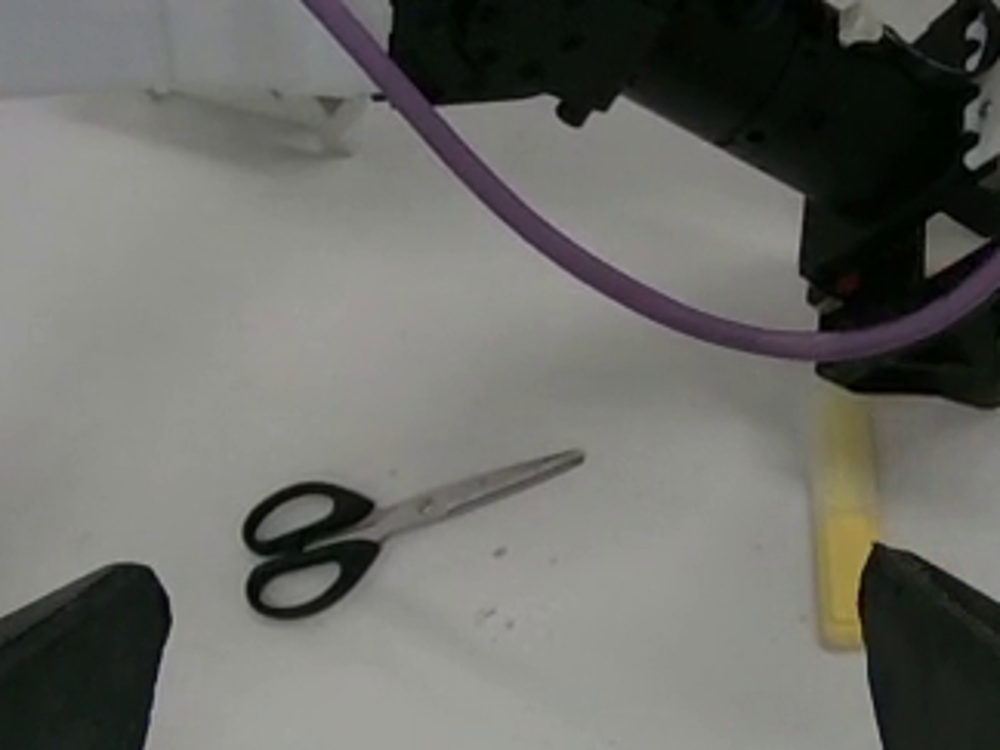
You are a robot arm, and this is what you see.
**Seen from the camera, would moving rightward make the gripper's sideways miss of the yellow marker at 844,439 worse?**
no

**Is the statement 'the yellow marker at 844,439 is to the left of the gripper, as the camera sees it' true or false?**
false

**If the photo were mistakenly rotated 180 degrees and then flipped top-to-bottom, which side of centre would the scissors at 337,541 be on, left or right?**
right

